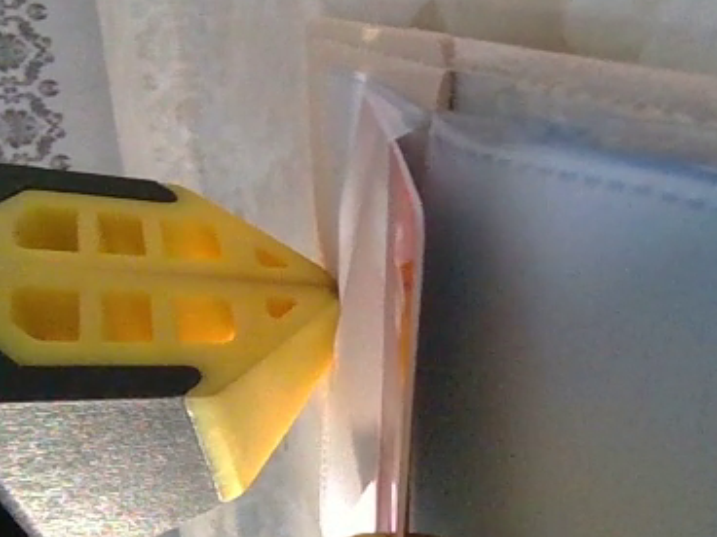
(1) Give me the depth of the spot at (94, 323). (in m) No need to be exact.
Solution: About 0.12 metres.
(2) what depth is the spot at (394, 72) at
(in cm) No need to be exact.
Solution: It's about 11 centimetres away.
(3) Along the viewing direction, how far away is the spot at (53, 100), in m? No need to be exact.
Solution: Close to 0.62 metres.
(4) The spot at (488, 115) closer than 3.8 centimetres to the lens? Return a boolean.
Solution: False
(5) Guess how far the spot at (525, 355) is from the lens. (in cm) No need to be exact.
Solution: 9 centimetres or so.
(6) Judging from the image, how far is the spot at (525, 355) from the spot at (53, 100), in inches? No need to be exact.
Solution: About 24 inches.
